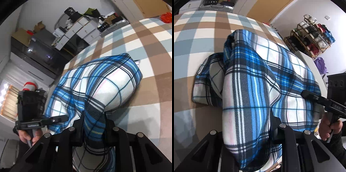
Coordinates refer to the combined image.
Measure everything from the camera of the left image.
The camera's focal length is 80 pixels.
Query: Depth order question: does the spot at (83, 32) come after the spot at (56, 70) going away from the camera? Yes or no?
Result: no
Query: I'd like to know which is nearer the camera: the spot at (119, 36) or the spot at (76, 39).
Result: Of the spot at (119, 36) and the spot at (76, 39), nearest the camera position is the spot at (119, 36).
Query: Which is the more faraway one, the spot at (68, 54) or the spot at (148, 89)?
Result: As for the spot at (68, 54) and the spot at (148, 89), the farther away is the spot at (68, 54).
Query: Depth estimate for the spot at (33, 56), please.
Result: The distance between the camera and the spot at (33, 56) comes out to 1.85 metres.
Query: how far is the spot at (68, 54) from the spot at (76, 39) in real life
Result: Going straight from the spot at (76, 39) to the spot at (68, 54) covers 0.41 metres.
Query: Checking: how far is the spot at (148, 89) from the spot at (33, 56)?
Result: Taking depth into account, the spot at (148, 89) and the spot at (33, 56) are 2.51 metres apart.
